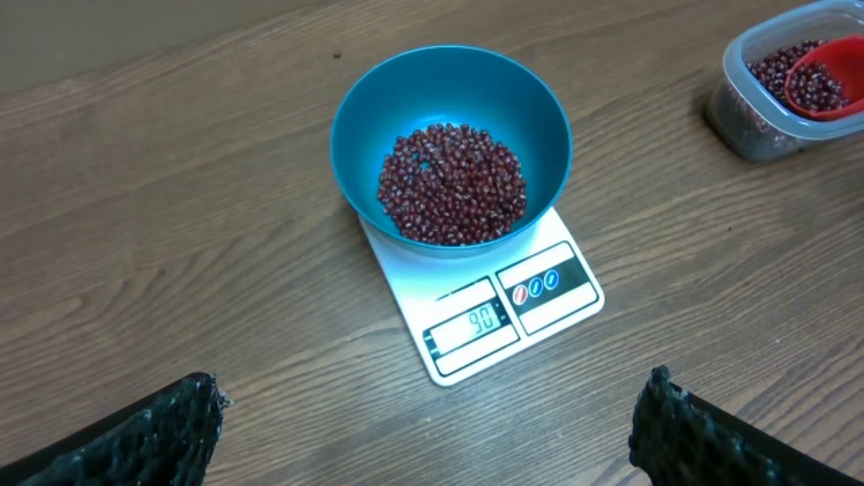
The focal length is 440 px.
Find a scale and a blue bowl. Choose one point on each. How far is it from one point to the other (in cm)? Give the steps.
Scale: at (488, 303), depth ≈ 34.3 cm
Blue bowl: at (461, 85), depth ≈ 35.6 cm
Gap in the image plane ≈ 17.6 cm
Depth gap = 35.6 − 34.3 = 1.3 cm
Straight-line distance = √(gap in the image plane² + depth gap²) = √(17.6² + 1.3²) = 17.6 cm
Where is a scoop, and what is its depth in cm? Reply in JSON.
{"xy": [839, 54], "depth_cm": 40.0}
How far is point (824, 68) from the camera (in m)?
0.41
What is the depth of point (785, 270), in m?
0.37
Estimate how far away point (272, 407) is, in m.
0.33
